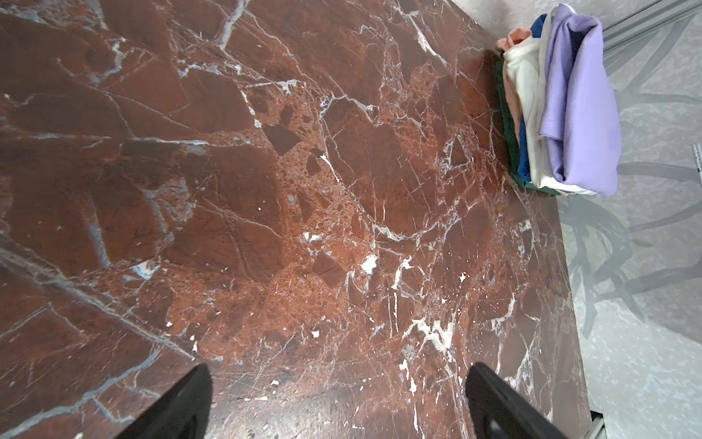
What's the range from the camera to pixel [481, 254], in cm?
38.8 cm
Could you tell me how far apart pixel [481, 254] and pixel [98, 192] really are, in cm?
40.4 cm
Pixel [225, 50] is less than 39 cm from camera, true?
yes
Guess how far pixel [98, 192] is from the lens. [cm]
14.6 cm
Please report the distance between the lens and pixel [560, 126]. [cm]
38.8 cm
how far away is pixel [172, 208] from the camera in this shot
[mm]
166 mm
